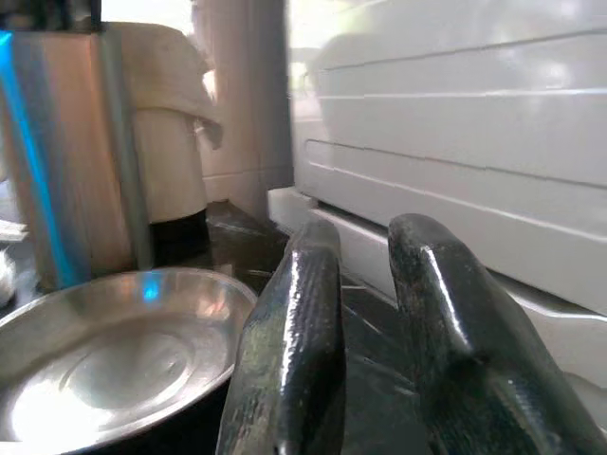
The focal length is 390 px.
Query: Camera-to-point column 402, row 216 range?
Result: 9.1 centimetres or so.
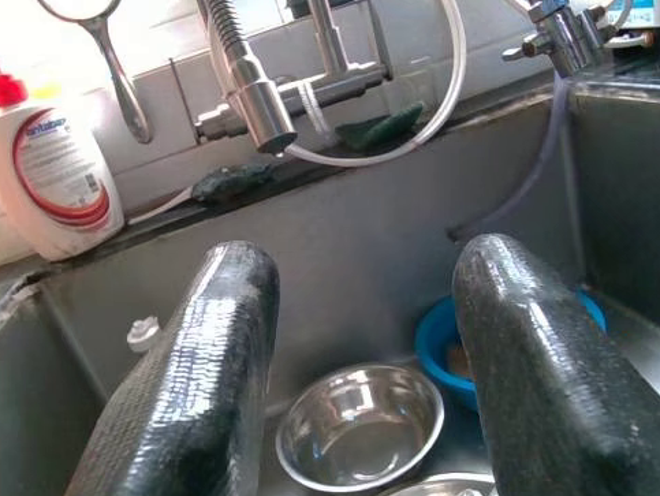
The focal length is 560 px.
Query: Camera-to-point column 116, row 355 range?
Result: 50.0 centimetres or so.
